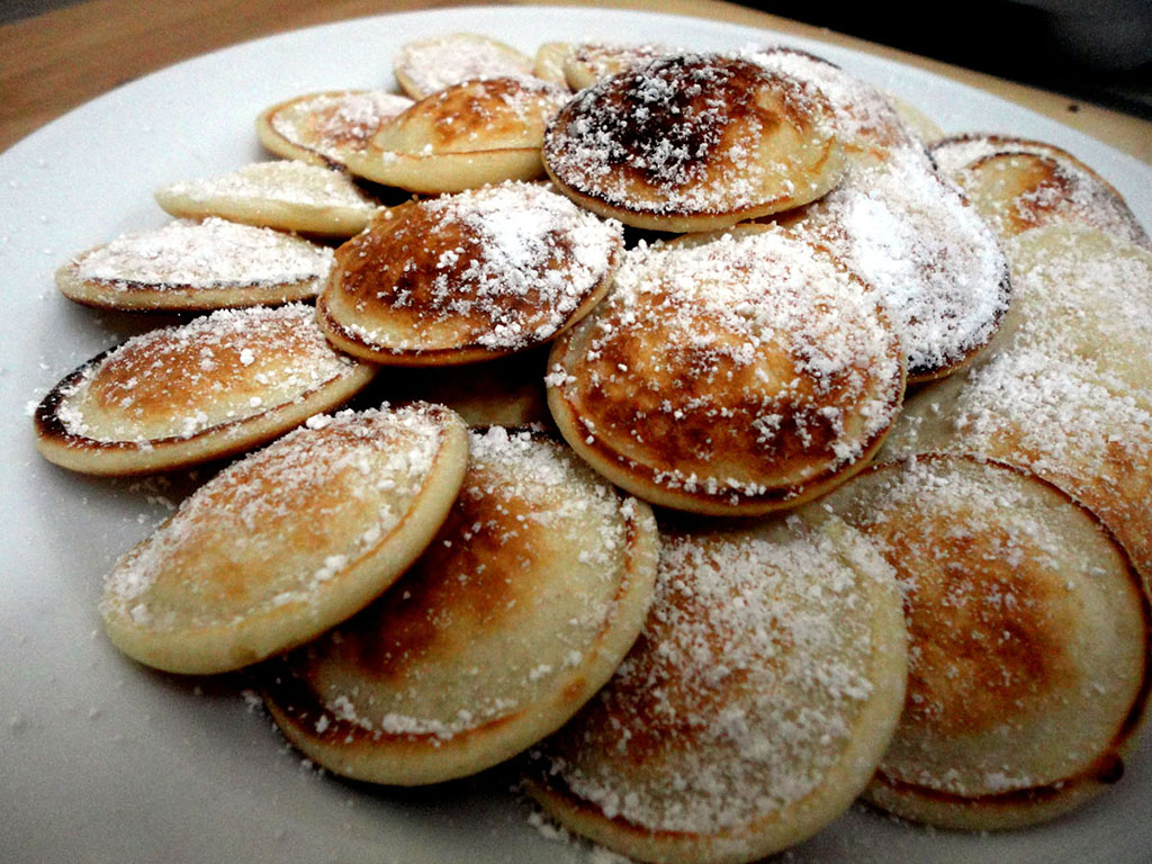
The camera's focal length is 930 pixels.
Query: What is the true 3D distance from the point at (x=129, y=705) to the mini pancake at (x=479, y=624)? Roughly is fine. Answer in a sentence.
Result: The direct distance between the point at (x=129, y=705) and the mini pancake at (x=479, y=624) works out to 4 centimetres.
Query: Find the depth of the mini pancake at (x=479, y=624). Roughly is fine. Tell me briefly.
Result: The depth of the mini pancake at (x=479, y=624) is 11 centimetres.
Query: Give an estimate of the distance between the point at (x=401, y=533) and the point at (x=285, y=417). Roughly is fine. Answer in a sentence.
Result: The point at (x=401, y=533) and the point at (x=285, y=417) sit about 3 centimetres from each other.
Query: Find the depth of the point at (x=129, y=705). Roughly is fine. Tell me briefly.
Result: The camera depth at the point at (x=129, y=705) is 11 centimetres.
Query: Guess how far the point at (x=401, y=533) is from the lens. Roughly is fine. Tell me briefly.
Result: The point at (x=401, y=533) sits 10 centimetres from the camera.
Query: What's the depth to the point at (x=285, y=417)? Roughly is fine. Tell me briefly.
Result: The camera depth at the point at (x=285, y=417) is 12 centimetres.
